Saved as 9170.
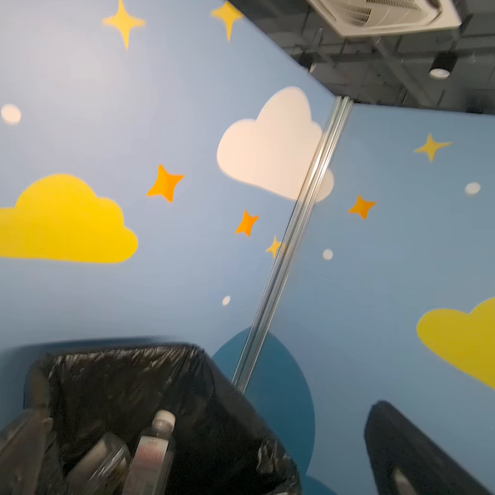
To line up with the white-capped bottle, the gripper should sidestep left.
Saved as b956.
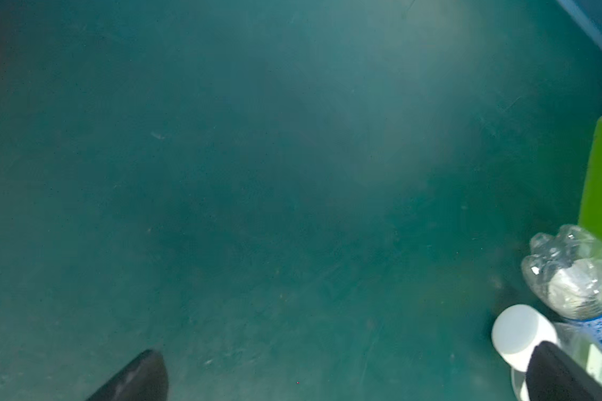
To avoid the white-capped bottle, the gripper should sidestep left.
